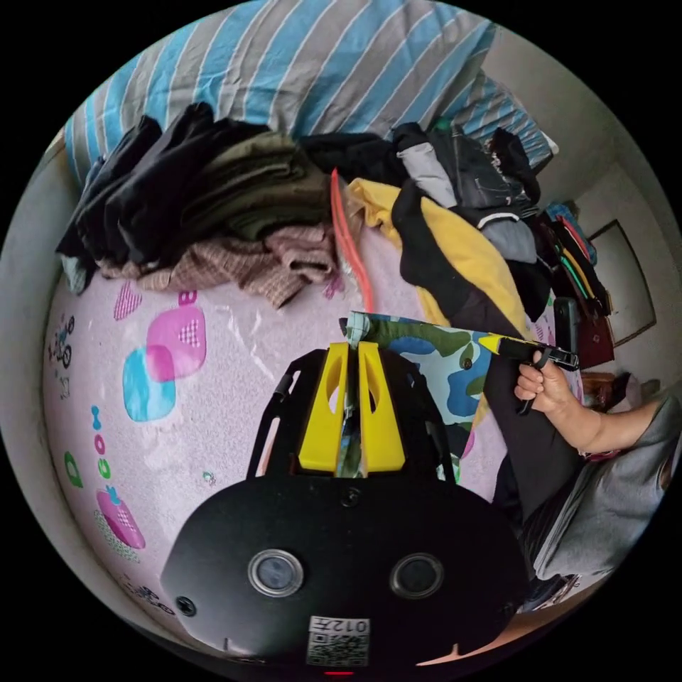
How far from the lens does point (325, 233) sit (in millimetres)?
357

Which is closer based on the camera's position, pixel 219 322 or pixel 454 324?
pixel 219 322

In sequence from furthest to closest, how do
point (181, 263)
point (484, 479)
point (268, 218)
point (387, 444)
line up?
1. point (484, 479)
2. point (268, 218)
3. point (181, 263)
4. point (387, 444)

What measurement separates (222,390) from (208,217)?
11.53 inches

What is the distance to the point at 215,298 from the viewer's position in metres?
0.33

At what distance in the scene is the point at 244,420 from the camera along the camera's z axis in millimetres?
293

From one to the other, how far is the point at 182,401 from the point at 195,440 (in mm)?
71

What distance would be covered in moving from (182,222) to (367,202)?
0.41 metres

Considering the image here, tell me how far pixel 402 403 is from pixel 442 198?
0.66 m

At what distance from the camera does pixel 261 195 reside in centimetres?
26.6

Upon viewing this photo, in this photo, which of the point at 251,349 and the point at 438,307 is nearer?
the point at 251,349

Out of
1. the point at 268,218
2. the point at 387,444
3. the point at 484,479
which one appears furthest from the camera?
the point at 484,479

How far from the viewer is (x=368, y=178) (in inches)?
17.15

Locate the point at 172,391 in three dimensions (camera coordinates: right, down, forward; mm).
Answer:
(-299, 78, 269)

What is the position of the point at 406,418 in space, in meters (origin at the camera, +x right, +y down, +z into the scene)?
(0.026, 0.029, 0.076)

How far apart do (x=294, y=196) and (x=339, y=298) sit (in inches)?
8.53

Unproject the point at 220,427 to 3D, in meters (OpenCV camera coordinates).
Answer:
(-0.203, 0.134, 0.279)

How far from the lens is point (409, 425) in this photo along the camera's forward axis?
0.07 meters

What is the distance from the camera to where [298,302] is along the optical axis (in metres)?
0.37

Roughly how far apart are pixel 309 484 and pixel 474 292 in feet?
1.49

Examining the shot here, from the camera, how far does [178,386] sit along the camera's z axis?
0.28 m

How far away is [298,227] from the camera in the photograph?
1.125 feet

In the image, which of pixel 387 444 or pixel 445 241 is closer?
pixel 387 444
